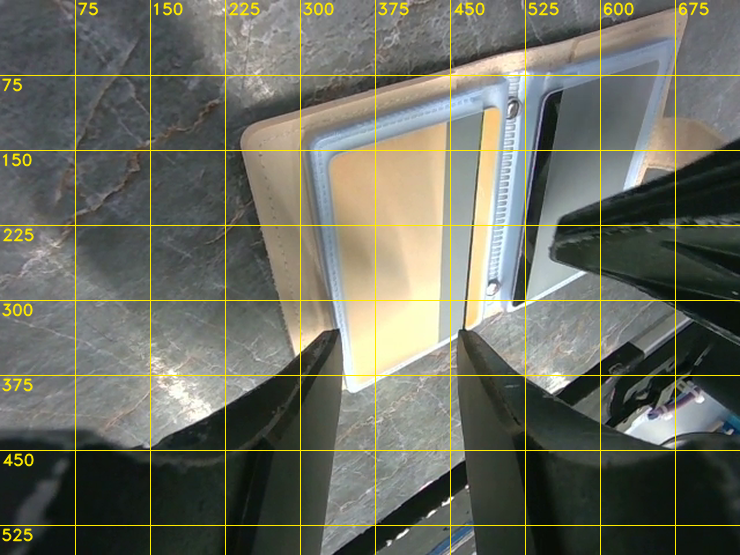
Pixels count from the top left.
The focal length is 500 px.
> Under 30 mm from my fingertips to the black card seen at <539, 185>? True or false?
False
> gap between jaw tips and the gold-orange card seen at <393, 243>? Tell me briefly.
Estimated at 29 mm.
